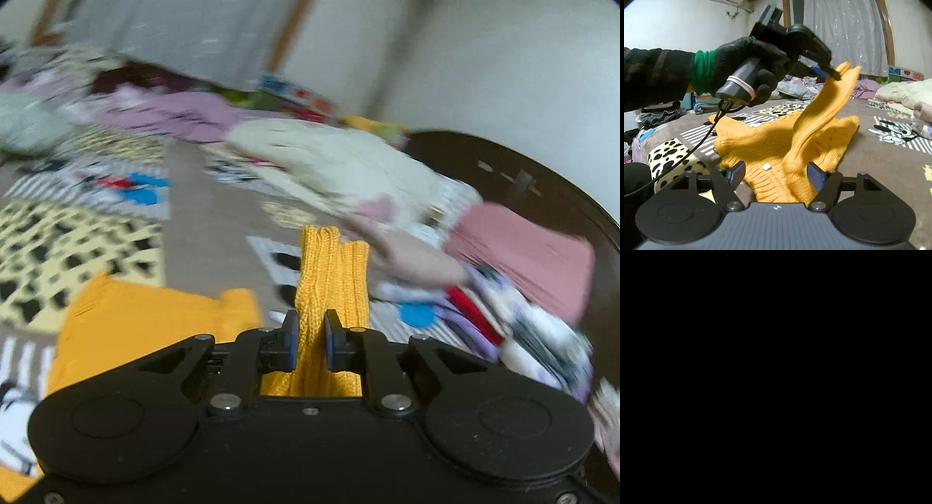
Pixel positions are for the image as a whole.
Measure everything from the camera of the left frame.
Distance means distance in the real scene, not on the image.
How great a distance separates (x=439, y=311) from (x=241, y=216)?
47.8 cm

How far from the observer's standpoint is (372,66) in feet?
5.335

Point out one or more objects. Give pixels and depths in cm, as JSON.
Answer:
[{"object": "yellow sweater", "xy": [334, 271], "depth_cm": 17.0}, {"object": "pink cloth", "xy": [523, 248], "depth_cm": 80.1}, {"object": "patterned bedspread", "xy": [187, 187], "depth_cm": 62.3}, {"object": "cream blanket", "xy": [341, 159], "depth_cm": 90.2}]

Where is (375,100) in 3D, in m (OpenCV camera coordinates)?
(0.438, -1.027, 1.771)

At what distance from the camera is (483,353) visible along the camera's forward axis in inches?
18.60

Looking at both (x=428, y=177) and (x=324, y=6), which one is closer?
(x=428, y=177)

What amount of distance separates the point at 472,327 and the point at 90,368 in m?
0.620

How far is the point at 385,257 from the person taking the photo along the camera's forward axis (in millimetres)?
483

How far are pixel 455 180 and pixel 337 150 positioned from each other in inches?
24.45

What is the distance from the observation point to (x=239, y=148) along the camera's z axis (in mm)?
989

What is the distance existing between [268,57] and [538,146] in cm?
144.0

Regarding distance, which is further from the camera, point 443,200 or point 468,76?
point 468,76

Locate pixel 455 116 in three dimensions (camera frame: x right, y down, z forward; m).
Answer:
(0.773, -0.713, 1.291)

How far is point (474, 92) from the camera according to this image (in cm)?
118.7

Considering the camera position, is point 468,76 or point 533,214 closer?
point 533,214

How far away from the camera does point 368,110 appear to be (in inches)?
70.96

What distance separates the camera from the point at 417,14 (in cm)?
145.1

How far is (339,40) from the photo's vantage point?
56.56 inches
